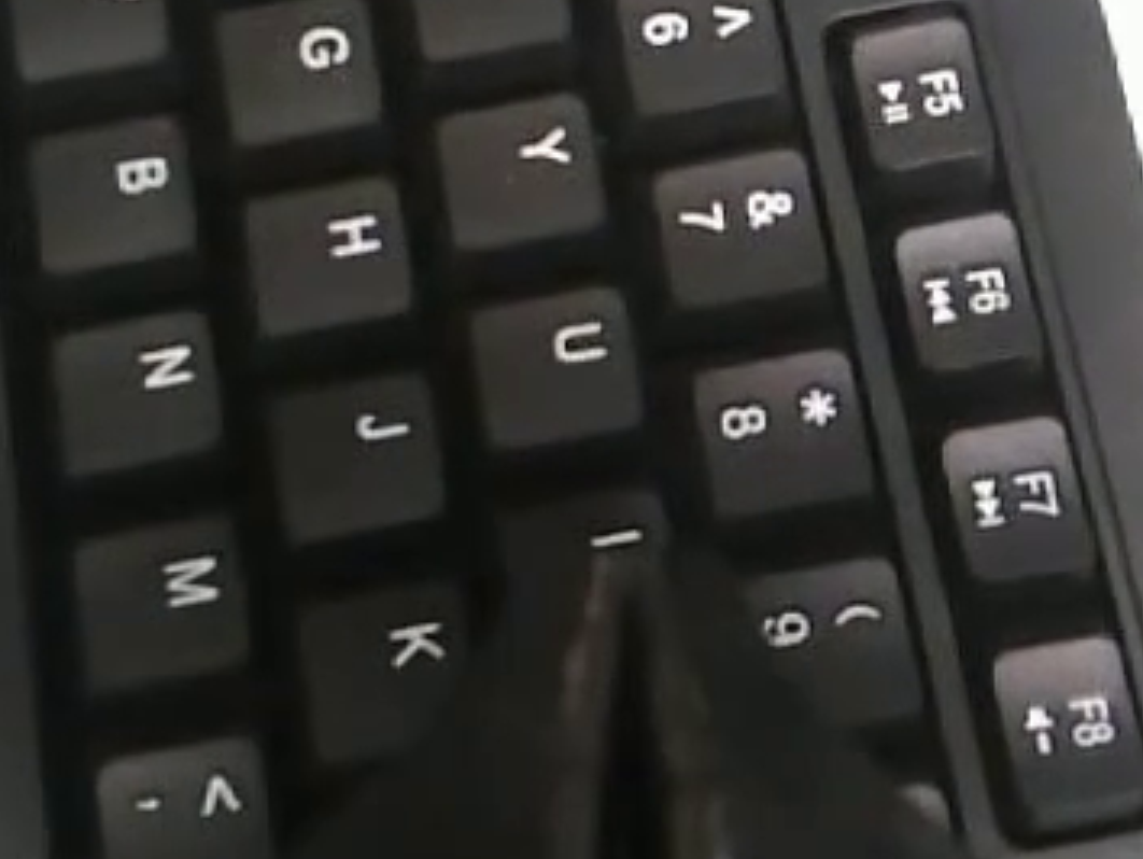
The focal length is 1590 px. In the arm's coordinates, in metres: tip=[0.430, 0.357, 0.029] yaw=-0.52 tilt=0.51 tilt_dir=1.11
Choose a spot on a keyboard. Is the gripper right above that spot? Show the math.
Keyboard: pixel (327, 108)
Spot straight below the gripper: (627, 716)
Gap right in the image ≈ -0.030 m
Gap up in the image ≈ 0.057 m
Image right, in the arm's axes = (cos(yaw), sin(yaw)) = (cos(-0.52), sin(-0.52)) = (0.868, -0.497)
Image up, in the arm's axes = (-sin(yaw), cos(yaw)) = (0.497, 0.868)
Move = gap right × image right + gap up × image up = -0.030 × (0.868, -0.497) + 0.057 × (0.497, 0.868) = (0.002, 0.064) m
Goal = tip + move = (0.430, 0.357) + (0.002, 0.064) = (0.432, 0.421) m
Length of the move = √(0.002² + 0.064²) = 0.064 m
Lined up (within 0.02 m)? 0.064 ≥ 0.02, so no
